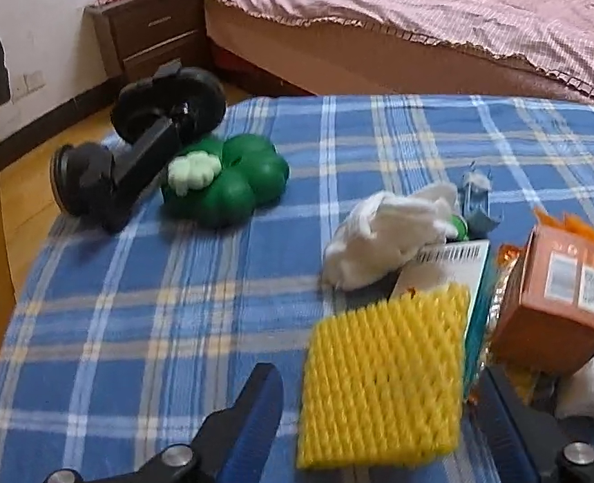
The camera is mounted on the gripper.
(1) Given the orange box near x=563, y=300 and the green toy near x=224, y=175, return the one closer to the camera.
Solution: The orange box.
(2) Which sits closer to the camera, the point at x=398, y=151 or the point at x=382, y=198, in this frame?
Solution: The point at x=382, y=198.
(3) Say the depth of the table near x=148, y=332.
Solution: 24.1 centimeters.
